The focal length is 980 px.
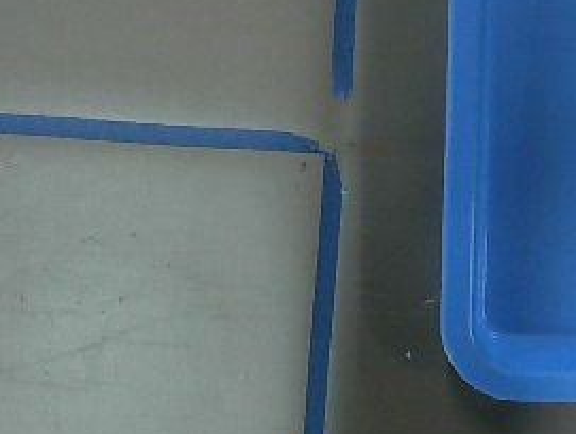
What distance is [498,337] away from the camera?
0.49 meters

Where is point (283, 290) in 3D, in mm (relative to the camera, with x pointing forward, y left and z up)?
(493, 2, -37)

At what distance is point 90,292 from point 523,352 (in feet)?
0.71

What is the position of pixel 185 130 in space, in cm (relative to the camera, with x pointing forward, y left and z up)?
(48.3, 5.0, 4.2)

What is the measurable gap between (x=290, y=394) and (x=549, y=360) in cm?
13.0

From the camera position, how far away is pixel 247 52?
1.565ft

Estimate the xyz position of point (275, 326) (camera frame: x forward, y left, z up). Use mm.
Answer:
(496, 6, -55)

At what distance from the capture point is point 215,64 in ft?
1.57

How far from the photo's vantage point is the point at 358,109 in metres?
0.48

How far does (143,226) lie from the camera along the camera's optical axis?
0.49m

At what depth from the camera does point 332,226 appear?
488 mm

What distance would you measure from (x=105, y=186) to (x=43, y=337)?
0.08m

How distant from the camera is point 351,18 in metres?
0.47

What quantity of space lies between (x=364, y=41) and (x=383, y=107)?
33mm

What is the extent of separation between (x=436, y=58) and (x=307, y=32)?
64 millimetres

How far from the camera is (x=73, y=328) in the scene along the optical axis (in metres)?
0.50

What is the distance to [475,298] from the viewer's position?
0.48 meters

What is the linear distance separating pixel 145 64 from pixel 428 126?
0.14 meters
